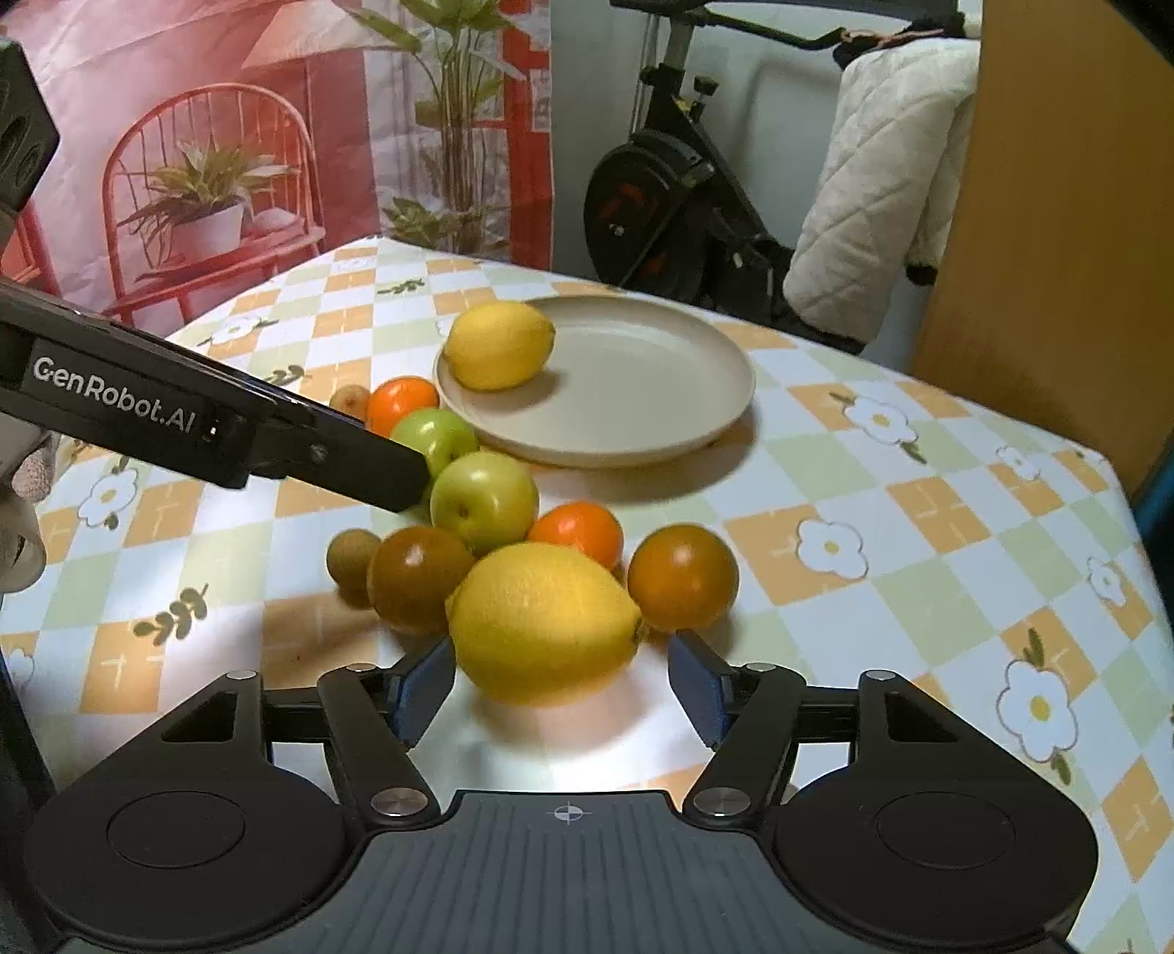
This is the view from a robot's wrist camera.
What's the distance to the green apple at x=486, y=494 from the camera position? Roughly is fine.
22 cm
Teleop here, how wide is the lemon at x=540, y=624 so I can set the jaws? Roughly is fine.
5 cm
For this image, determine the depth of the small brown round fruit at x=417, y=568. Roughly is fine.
19 cm
